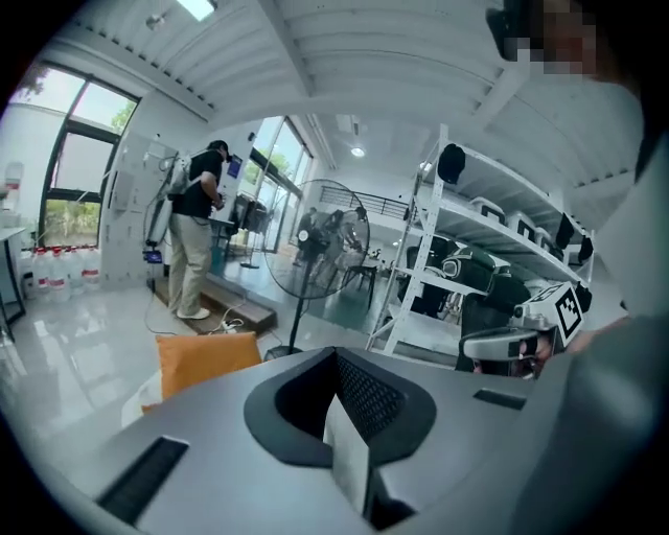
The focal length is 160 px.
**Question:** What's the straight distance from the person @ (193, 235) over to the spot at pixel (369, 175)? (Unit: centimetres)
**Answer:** 729cm

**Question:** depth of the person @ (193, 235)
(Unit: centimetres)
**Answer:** 103cm

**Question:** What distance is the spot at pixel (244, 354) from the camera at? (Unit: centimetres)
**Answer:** 71cm

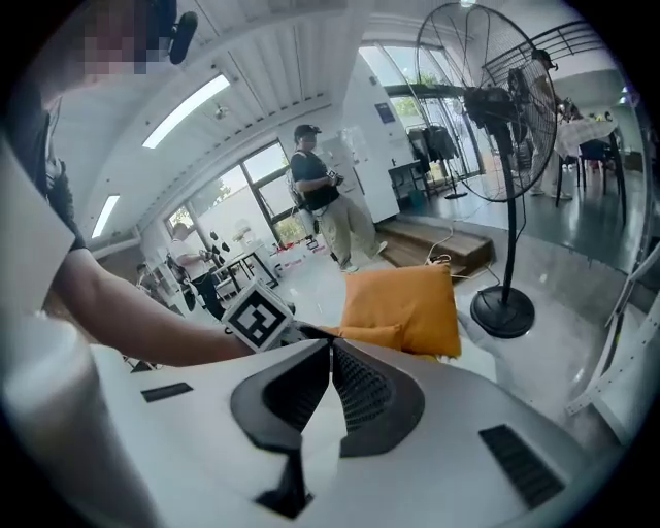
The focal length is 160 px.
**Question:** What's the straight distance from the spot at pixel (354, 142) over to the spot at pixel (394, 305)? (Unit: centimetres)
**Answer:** 289cm

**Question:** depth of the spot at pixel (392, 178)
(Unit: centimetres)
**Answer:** 260cm

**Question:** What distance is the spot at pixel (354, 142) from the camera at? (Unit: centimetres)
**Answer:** 233cm

